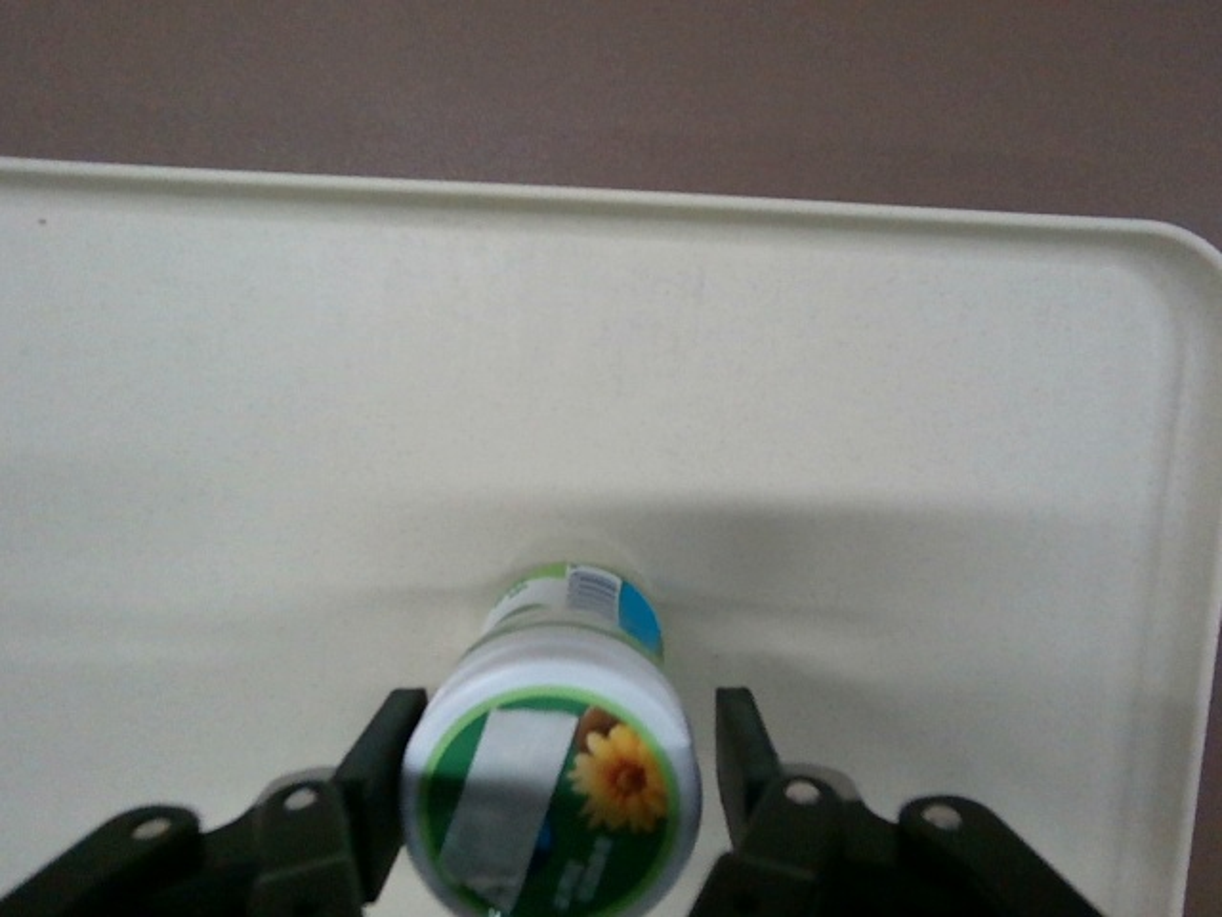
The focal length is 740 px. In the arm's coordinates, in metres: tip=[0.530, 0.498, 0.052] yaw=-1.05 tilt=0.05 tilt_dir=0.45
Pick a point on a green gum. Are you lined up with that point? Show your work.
Green gum: at (554, 801)
Where the gripper would land: (573, 712)
Offset right in the image: about -0.002 m
Offset up in the image: about -0.003 m
Image right, in the arm's axes = (cos(yaw), sin(yaw)) = (cos(-1.05), sin(-1.05)) = (0.498, -0.867)
Image up, in the arm's axes = (-sin(yaw), cos(yaw)) = (0.867, 0.498)
Move = offset right * image right + offset up * image up = -0.002 * (0.498, -0.867) + (-0.003) * (0.867, 0.498) = (-0.004, 0.000) m
Goal = tip + move = (0.530, 0.498) + (-0.004, 0.000) = (0.526, 0.498) m
Distance to move = sqrt((-0.004)^2 + 0.000^2) = 0.004 m
Lined up (within 0.02 m)? 0.004 < 0.02, so yes
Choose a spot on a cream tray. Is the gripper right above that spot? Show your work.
Cream tray: at (287, 344)
Where the gripper would land: (573, 712)
Offset right in the image: about -0.082 m
Offset up in the image: about 0.083 m
Image right, in the arm's axes = (cos(yaw), sin(yaw)) = (cos(-1.05), sin(-1.05)) = (0.498, -0.867)
Image up, in the arm's axes = (-sin(yaw), cos(yaw)) = (0.867, 0.498)
Move = offset right * image right + offset up * image up = -0.082 * (0.498, -0.867) + 0.083 * (0.867, 0.498) = (0.031, 0.112) m
Goal = tip + move = (0.530, 0.498) + (0.031, 0.112) = (0.561, 0.610) m
Distance to move = sqrt(0.031^2 + 0.112^2) = 0.116 m
Lined up (within 0.02 m)? 0.116 >= 0.02, so no
